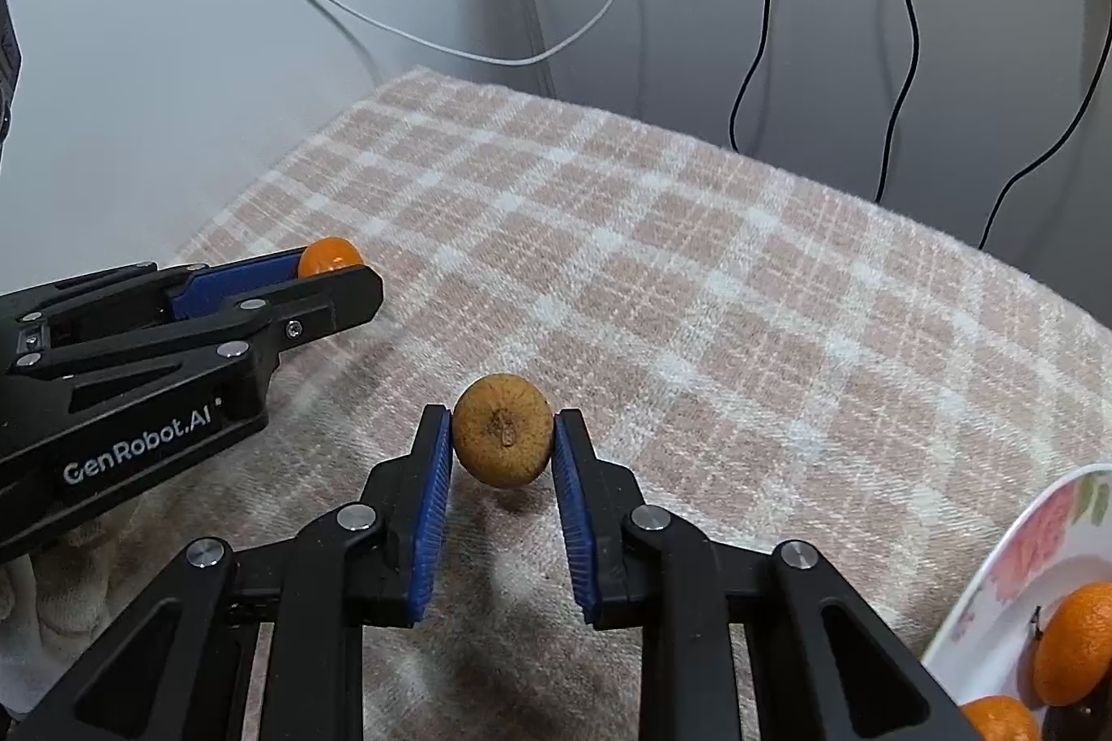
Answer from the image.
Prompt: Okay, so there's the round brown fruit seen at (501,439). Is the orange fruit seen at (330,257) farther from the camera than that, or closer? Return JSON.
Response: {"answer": "farther"}

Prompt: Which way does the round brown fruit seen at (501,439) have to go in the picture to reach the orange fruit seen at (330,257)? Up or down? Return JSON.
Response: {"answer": "up"}

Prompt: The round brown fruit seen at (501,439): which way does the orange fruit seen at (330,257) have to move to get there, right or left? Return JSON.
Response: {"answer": "right"}

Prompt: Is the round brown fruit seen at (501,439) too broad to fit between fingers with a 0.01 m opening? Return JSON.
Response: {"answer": true}

